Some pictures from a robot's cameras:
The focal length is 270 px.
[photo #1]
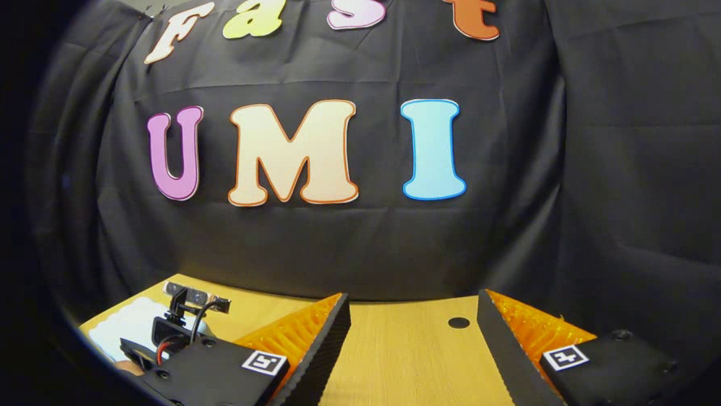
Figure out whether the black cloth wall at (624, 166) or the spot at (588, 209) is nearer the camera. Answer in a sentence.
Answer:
The black cloth wall at (624, 166) is nearer the lens.
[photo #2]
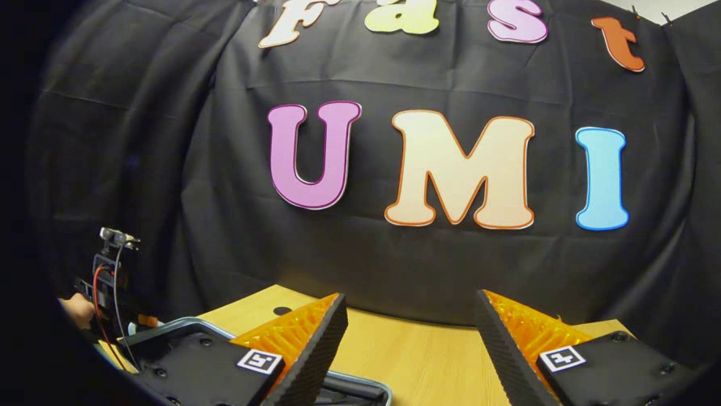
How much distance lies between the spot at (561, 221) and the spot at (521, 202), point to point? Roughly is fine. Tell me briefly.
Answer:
Roughly 13 centimeters.
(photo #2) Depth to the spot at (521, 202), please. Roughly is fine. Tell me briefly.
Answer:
Estimated at 53 centimeters.
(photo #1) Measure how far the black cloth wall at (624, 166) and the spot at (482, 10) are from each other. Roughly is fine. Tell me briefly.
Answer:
approx 78 centimeters
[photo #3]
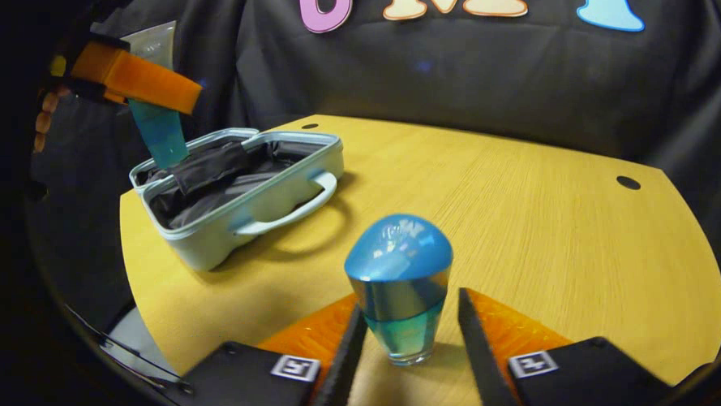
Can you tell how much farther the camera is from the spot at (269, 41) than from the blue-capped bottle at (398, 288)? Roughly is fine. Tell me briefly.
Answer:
72 centimeters behind.
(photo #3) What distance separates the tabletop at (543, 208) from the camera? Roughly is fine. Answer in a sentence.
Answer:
I'd say 32 centimeters.
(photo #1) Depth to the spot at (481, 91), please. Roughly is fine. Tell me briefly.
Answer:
65 centimeters or so.
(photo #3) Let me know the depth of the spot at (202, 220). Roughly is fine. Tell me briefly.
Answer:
Somewhere near 26 centimeters.
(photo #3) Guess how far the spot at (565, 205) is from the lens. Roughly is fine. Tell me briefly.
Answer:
31 centimeters from the camera.
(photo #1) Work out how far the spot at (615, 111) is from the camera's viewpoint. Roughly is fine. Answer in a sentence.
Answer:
It's 41 centimeters away.
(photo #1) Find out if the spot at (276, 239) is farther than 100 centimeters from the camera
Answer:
No.
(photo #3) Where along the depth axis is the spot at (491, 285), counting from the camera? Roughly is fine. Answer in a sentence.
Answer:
It's roughly 24 centimeters from the lens.
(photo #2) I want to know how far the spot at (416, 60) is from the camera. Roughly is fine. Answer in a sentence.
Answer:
Its depth is about 60 centimeters.
